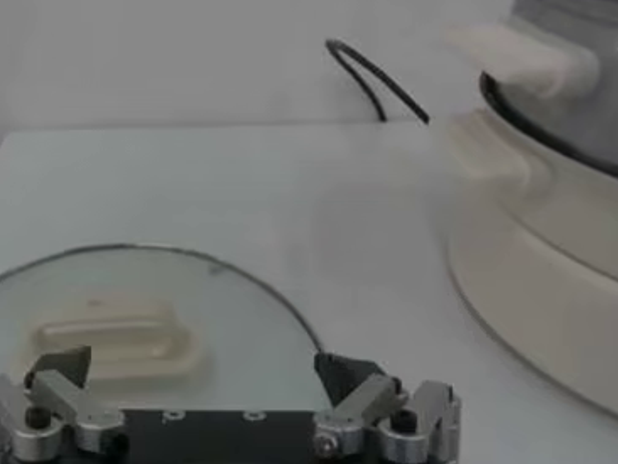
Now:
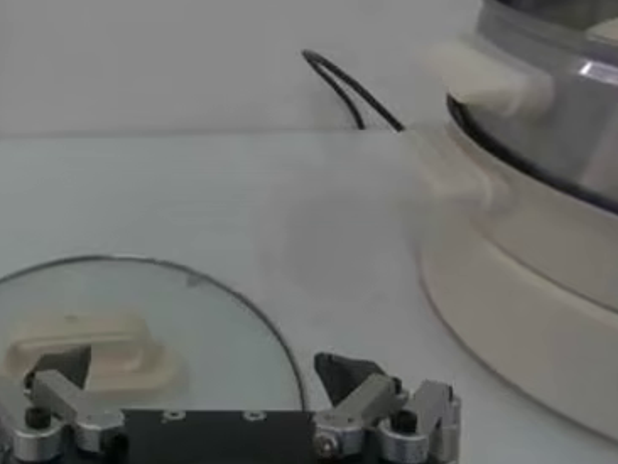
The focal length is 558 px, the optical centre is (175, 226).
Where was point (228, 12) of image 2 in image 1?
[250, 2]
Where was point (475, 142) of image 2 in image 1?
[512, 126]
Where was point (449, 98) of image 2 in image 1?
[486, 81]
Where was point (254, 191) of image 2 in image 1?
[275, 182]
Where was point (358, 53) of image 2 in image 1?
[381, 43]
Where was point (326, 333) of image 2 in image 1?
[353, 321]
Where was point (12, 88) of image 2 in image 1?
[31, 79]
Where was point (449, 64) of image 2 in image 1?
[486, 44]
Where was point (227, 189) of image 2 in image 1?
[248, 180]
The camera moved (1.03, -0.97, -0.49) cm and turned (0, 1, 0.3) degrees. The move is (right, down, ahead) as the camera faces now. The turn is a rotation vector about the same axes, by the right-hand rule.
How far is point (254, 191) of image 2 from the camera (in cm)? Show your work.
Same point in image 1: (275, 182)
Lens distortion: small
Without the rotation = (275, 182) rotated by (0, -1, -0.3) degrees = (265, 182)
Disparity in x = 265 − 254 = 11 px
Pixels from centre = 265 − 175 = 90 px
Depth = (focal length × move right − pixels from centre × move ahead) / disparity = (558 × 1.03 − 90 × (-0.49)) / 11 = (574.74 − (-44.1)) / 11 = 618.84 / 11 = 56.3 cm
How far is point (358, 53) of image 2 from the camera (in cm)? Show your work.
Same point in image 1: (381, 43)
Lens distortion: small
Without the rotation = (381, 43) rotated by (0, -1, -0.3) degrees = (369, 43)
Disparity in x = 369 − 358 = 11 px
Pixels from centre = 369 − 175 = 194 px
Depth = (focal length × move right − pixels from centre × move ahead) / disparity = (558 × 1.03 − 194 × (-0.49)) / 11 = (574.74 − (-95.06)) / 11 = 669.8 / 11 = 60.9 cm
